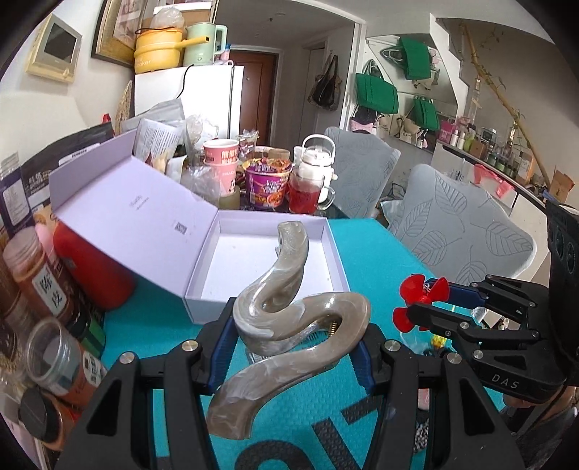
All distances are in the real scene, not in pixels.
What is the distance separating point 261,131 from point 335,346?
4131mm

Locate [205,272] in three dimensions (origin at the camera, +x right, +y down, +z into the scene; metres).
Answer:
(-0.136, 0.045, 0.345)

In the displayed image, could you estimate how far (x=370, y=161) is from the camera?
0.781 meters

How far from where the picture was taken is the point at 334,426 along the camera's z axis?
18.8cm

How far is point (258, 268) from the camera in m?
0.385

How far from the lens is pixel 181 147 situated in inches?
20.85

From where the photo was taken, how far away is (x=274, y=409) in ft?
0.665

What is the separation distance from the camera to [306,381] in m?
0.235

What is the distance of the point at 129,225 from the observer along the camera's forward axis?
247 mm

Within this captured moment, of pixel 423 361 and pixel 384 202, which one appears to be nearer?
pixel 423 361

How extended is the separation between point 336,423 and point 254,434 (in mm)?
93

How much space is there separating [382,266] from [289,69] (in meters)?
3.610

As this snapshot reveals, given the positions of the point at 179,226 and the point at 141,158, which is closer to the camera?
the point at 179,226

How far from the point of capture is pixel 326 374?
245 mm

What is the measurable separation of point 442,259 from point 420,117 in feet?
6.866

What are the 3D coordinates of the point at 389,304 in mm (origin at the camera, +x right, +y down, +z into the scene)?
(175, 104, 348)

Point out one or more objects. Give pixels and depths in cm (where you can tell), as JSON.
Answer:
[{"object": "red canister", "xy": [90, 267]}, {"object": "propeller", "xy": [412, 285], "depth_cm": 14.4}, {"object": "white teapot", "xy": [315, 159], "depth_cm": 56.0}, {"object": "noodle bowl", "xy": [267, 180], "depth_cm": 53.3}]
